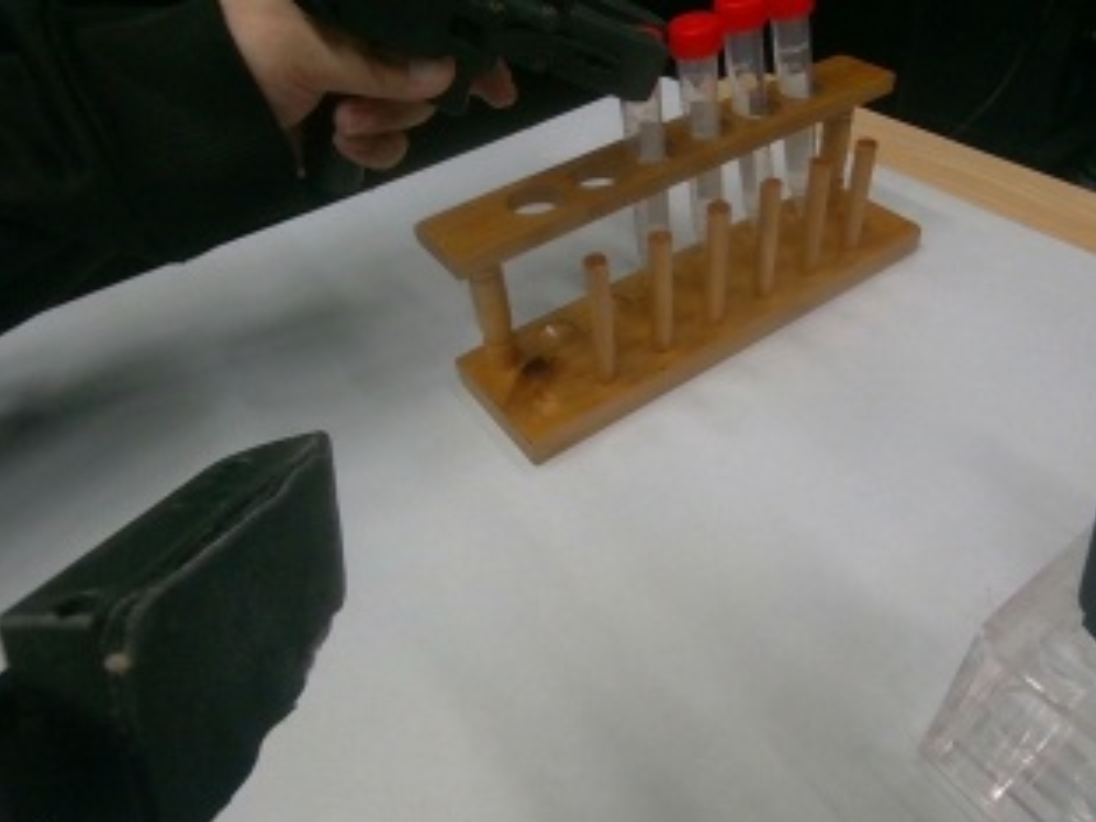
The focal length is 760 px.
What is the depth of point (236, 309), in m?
0.405
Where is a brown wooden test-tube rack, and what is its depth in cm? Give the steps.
Pixel: (565, 372)
Endpoints: (484, 339), (870, 182)
Apparent size = √((870 − 484)² + (339 − 182)²) = 417 px
Physical size ≈ 19.2 cm
Depth = focal length × physical size ÷ apparent size = 760 × 19.2 ÷ 417 = 35.0 cm
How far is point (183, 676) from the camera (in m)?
0.060
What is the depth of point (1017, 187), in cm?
48.1
